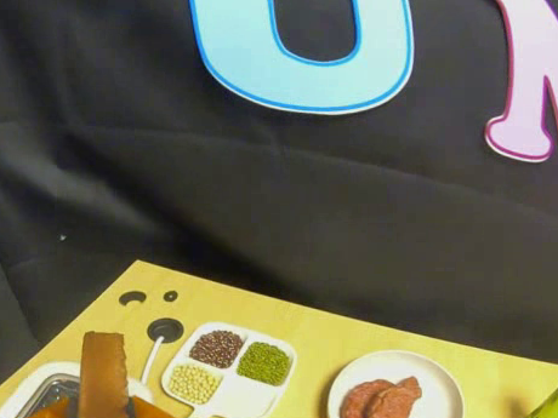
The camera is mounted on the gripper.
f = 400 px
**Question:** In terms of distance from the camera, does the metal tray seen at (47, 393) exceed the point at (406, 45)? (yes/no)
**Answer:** No.

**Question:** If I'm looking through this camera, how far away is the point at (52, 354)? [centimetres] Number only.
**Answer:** 45.0

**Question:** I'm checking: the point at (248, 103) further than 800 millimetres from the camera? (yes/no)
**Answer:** No.

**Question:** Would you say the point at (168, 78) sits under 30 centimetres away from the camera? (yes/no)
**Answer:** No.

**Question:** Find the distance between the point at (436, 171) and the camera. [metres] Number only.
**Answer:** 0.528

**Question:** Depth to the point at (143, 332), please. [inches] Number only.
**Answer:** 20.7

